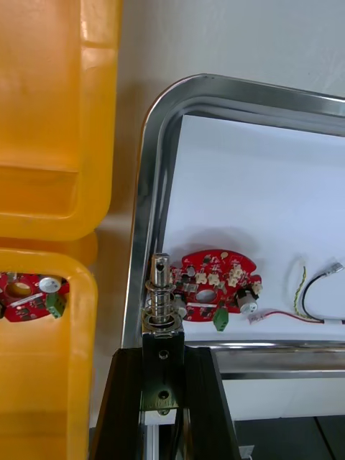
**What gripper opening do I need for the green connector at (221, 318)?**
0.014 m

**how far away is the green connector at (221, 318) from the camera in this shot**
0.259 m

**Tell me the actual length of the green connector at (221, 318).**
0.021 m

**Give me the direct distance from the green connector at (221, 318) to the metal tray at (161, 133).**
0.176 m

